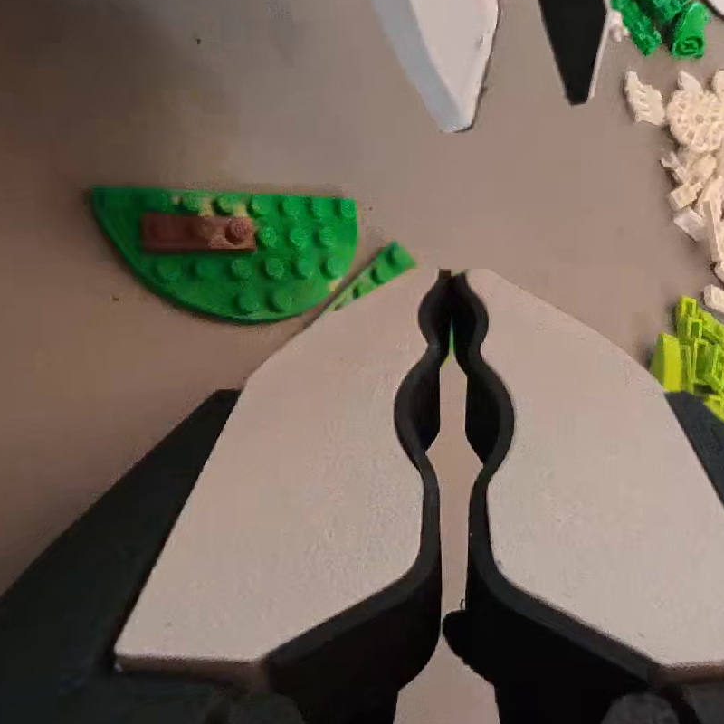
Judging by eye, the half-round plate at pixel (287, 259) is 178 millimetres from the camera.
Pixel (228, 41) and the half-round plate at pixel (287, 259) sit about 63 millimetres from each other.
Of pixel (228, 41) and pixel (395, 645), the more distant from the viewpoint is pixel (228, 41).
Measured from the camera, the farther of pixel (579, 496) and pixel (82, 447) is pixel (82, 447).
The camera is separated from pixel (367, 223) by 197 millimetres.
